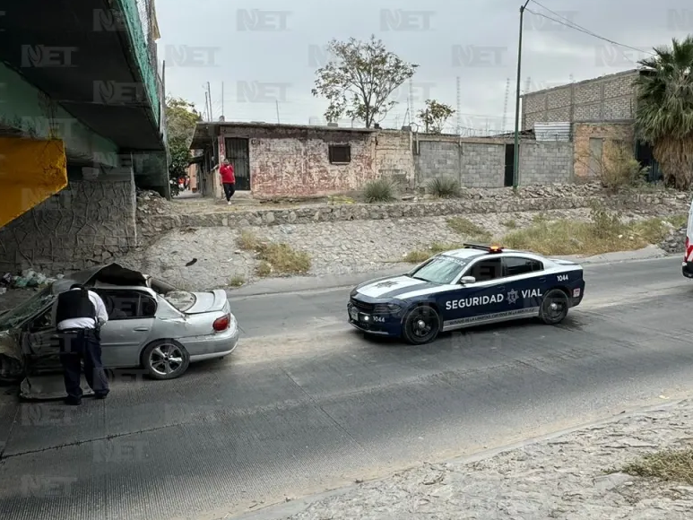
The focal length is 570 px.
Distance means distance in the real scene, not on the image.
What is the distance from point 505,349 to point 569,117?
122 feet

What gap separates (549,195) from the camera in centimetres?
2491

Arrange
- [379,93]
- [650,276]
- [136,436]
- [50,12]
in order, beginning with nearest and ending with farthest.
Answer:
1. [50,12]
2. [136,436]
3. [650,276]
4. [379,93]

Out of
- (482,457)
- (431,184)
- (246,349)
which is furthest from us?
(431,184)

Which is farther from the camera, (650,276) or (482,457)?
(650,276)

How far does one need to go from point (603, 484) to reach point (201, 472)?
11.2ft

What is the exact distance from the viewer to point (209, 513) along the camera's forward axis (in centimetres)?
472

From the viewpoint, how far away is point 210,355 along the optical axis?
816 centimetres

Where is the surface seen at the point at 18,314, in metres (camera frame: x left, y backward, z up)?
(4.43, -8.11, -0.72)

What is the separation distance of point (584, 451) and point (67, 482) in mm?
4475

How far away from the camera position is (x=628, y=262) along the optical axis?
1832 centimetres

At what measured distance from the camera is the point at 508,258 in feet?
32.2

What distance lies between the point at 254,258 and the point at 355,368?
9.27 m

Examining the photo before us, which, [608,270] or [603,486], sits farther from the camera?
[608,270]

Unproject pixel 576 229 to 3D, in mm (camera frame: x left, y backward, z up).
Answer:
(-8619, -20965, 1169)

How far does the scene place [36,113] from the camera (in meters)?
6.84

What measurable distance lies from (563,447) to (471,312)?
4.58 metres

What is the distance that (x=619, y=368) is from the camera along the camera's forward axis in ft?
25.6

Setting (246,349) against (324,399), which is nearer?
(324,399)

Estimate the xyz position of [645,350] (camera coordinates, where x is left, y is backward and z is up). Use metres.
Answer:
(-4.54, -8.57, -1.36)

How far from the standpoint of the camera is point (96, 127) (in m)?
10.3

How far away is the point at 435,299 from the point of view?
30.2 ft

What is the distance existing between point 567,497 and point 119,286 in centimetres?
628
